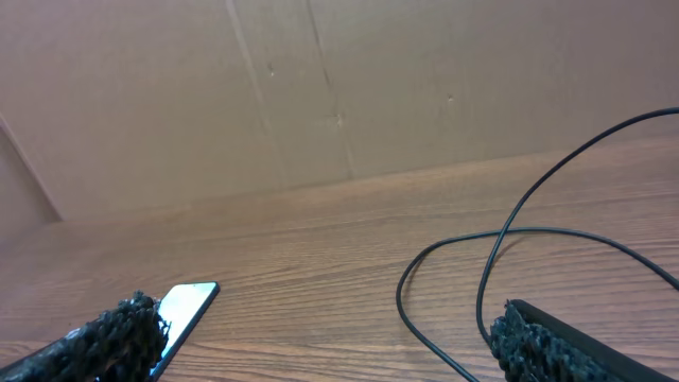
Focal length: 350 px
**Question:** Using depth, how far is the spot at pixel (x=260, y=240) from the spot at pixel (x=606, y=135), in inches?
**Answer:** 21.6 inches

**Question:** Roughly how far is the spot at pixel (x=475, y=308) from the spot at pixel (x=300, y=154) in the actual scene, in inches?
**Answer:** 17.2 inches

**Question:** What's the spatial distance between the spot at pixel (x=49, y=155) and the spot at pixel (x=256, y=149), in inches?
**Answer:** 22.6 inches

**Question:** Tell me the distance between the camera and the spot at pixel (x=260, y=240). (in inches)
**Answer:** 21.2 inches

